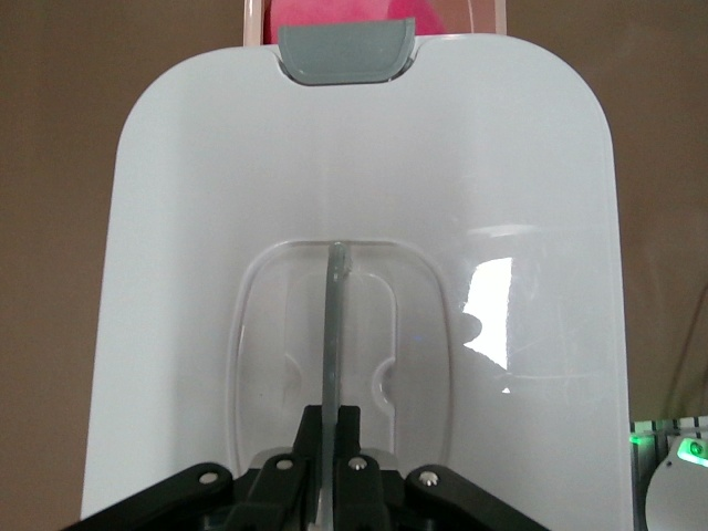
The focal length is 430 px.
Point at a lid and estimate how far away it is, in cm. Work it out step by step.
Position in the image: (355, 165)
Edges: (104, 270), (621, 285)
Size in pixels = √((621 − 104)² + (285 − 270)²) = 517 px
True size ≈ 21.2 cm
Depth = focal length × true size / size in pixels = 430 × 21.2 / 517 = 17.6 cm
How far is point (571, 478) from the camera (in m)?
0.157
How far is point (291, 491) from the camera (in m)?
0.104
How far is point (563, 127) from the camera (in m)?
0.176
